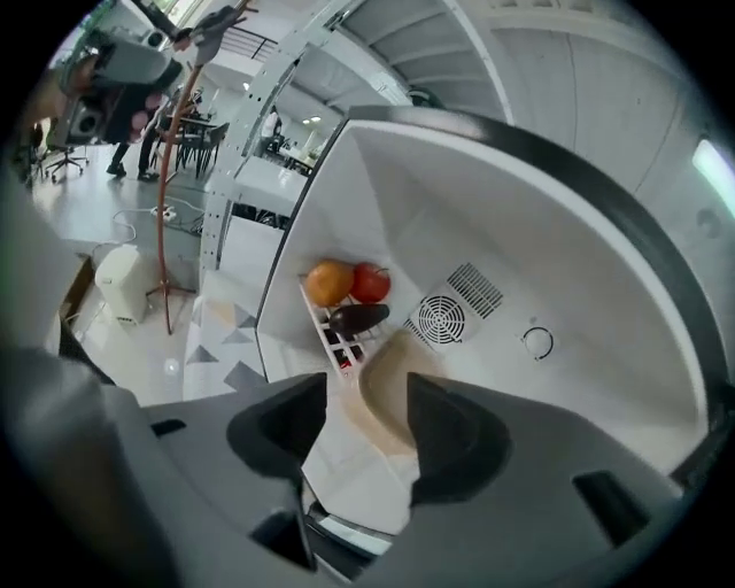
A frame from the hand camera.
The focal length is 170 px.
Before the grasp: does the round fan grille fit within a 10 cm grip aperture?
Yes.
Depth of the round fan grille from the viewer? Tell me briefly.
It's about 27.4 cm away.
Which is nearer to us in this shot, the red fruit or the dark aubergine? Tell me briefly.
The dark aubergine is in front.
